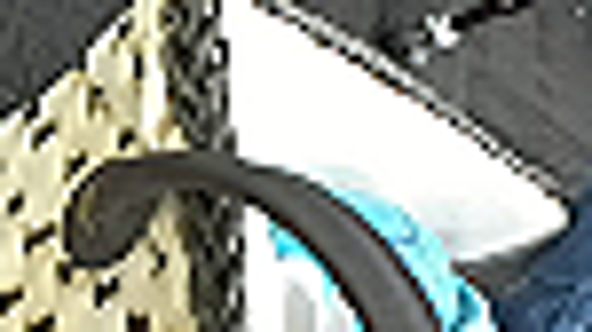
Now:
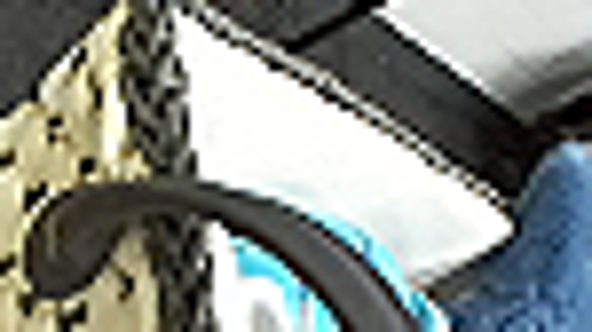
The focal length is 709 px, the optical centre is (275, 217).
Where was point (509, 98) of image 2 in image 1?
out of view
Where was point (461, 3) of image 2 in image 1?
out of view
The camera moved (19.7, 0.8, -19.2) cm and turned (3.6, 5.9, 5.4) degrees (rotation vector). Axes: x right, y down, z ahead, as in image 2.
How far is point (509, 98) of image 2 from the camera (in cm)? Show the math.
Same point in image 1: out of view, so can't triangulate
Depth by eye ≈ 209.5 cm
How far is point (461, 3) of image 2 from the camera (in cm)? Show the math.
Same point in image 1: out of view, so can't triangulate
Depth by eye ≈ 171.2 cm
